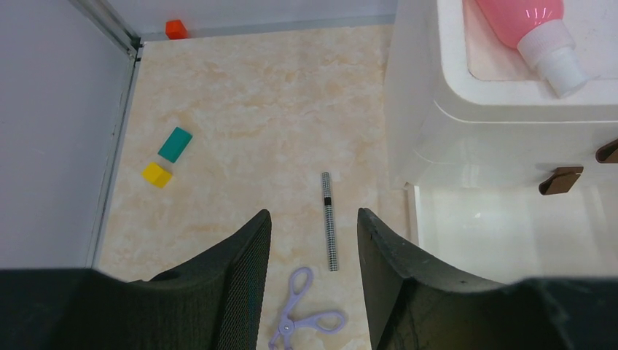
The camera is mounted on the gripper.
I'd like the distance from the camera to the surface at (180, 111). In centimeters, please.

Roughly 49 centimeters

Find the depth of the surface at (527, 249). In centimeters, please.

Roughly 37 centimeters

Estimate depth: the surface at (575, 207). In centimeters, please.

Roughly 38 centimeters

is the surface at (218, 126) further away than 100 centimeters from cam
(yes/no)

No

